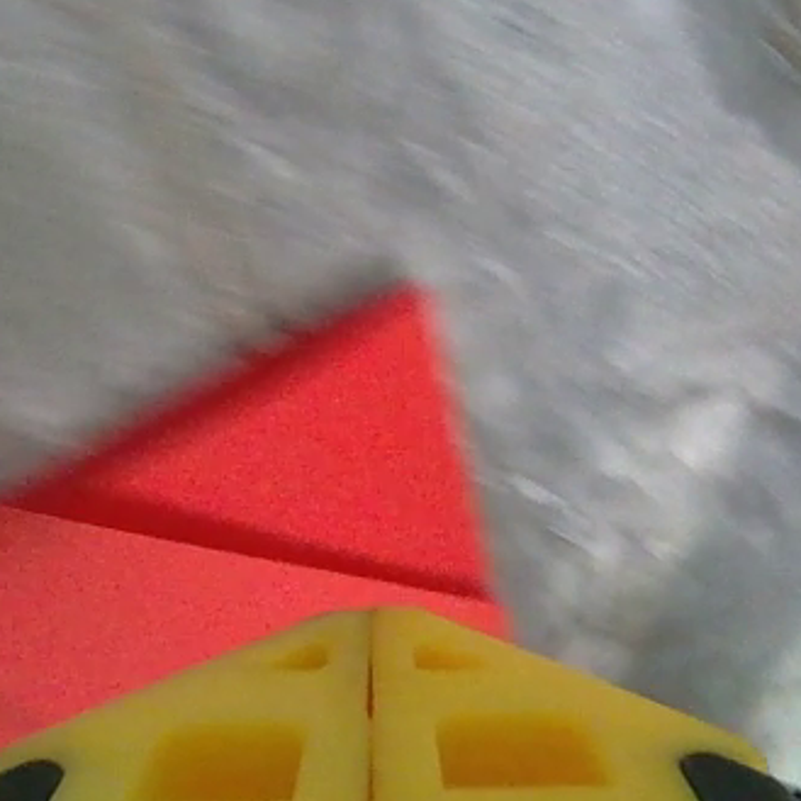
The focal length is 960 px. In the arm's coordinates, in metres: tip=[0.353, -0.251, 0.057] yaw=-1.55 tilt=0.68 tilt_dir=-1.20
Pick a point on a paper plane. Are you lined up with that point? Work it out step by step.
Paper plane: at (266, 495)
Where the gripper would land, going straight down: (172, 511)
Error right in the image ≈ 0.015 m
Error up in the image ≈ -0.001 m
Image right, in the arm's axes = (cos(yaw), sin(yaw)) = (cos(-1.55), sin(-1.55)) = (0.021, -1.000)
Image up, in the arm's axes = (-sin(yaw), cos(yaw)) = (1.000, 0.021)
Move = error right × image right + error up × image up = 0.015 × (0.021, -1.000) + (-0.001) × (1.000, 0.021) = (-0.001, -0.015) m
New position = tip + move = (0.353, -0.251) + (-0.001, -0.015) = (0.352, -0.266) m
Length of the move = √((-0.001)² + (-0.015)²) = 0.015 m
Lined up (within 0.02 m)? 0.015 < 0.02, so yes
